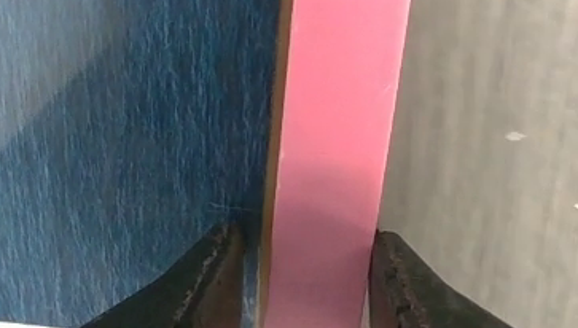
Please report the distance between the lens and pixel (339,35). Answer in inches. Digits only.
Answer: 4.6
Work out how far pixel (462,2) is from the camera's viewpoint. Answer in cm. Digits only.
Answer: 13.4
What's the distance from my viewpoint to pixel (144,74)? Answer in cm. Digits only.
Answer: 14.6
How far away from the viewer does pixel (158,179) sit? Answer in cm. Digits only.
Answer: 15.4
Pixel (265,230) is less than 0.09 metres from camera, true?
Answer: no
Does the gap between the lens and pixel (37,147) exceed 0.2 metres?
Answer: no
